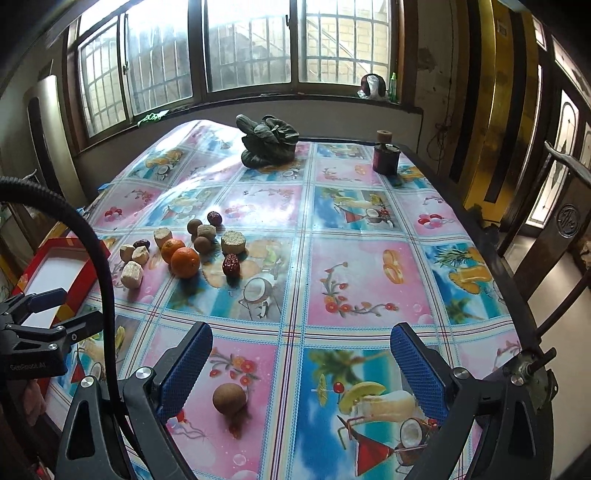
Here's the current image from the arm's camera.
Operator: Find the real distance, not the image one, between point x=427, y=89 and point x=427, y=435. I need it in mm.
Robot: 1585
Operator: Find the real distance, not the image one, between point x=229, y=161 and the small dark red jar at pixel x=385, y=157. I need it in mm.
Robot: 362
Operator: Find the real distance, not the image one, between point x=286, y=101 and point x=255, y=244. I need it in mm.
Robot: 1174
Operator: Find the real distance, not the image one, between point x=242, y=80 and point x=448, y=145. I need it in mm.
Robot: 1425
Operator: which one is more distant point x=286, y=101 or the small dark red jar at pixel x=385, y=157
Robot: point x=286, y=101
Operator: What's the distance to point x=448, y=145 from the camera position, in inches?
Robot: 43.0
